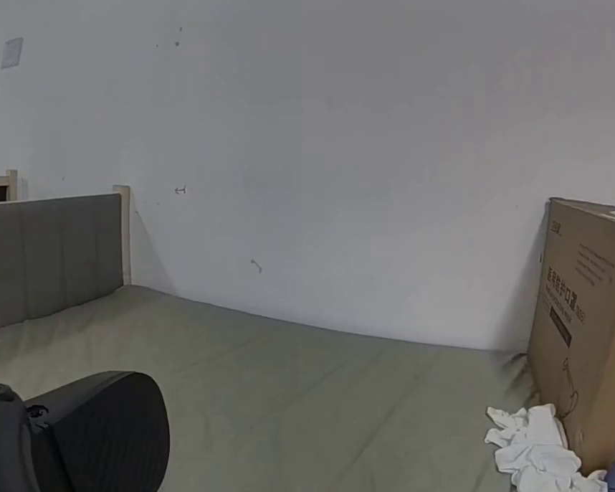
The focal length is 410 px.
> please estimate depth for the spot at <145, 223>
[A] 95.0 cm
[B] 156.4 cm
B
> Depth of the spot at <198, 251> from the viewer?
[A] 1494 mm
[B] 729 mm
A
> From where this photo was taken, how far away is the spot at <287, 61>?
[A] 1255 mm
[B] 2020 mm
A
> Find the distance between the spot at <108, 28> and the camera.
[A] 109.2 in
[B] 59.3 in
B
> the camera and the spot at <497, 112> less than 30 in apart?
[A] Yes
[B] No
B
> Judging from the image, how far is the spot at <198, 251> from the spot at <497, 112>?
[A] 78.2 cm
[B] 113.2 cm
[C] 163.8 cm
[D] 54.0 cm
B
